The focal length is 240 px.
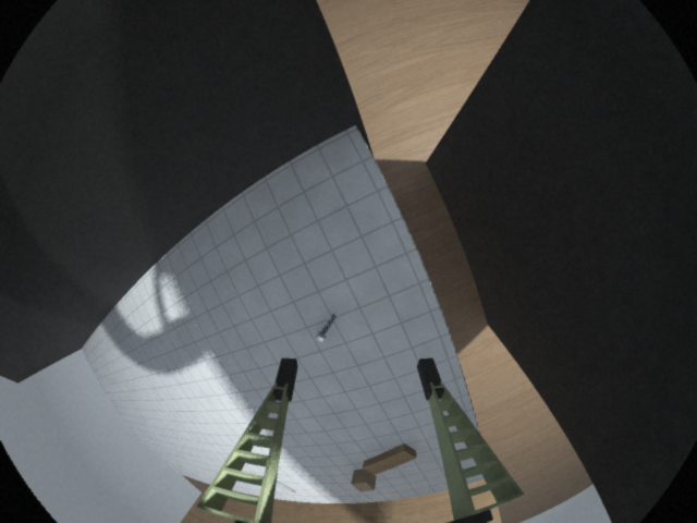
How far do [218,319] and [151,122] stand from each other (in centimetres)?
36.1

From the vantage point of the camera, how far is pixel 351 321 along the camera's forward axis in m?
0.344

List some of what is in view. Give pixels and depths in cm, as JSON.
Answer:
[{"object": "block", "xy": [390, 459], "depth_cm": 36.9}, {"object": "bolt", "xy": [326, 328], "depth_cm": 34.1}]

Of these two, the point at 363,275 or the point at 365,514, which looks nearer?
the point at 363,275

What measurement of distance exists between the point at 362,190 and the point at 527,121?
10.58 inches

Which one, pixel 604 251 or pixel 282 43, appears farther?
pixel 604 251

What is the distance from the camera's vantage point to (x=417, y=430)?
0.366m

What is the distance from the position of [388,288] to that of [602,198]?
308 millimetres

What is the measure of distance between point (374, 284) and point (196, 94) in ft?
0.958

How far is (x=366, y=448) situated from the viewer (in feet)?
1.297

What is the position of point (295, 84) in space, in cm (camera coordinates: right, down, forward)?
(-4.3, -14.3, 15.7)

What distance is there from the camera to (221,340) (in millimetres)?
399

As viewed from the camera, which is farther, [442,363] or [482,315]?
[482,315]

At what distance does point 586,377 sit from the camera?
0.861 feet

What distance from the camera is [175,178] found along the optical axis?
7.56 inches

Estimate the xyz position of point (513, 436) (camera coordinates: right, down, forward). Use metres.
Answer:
(1.223, 1.296, 1.176)

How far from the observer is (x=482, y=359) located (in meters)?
1.115

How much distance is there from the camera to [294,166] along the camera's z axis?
1.036ft
